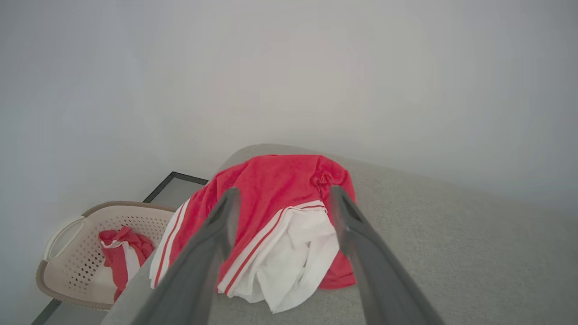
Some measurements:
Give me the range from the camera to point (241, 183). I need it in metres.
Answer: Looking through the camera, point (241, 183) is about 0.316 metres away.
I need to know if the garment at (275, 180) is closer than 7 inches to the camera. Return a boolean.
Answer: False
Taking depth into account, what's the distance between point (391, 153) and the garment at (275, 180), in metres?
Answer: Going straight from point (391, 153) to the garment at (275, 180) covers 0.361 metres.
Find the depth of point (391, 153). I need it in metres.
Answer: The depth of point (391, 153) is 0.551 metres.
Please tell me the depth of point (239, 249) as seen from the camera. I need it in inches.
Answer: The range from the camera to point (239, 249) is 9.8 inches.
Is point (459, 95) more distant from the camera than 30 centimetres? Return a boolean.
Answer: True
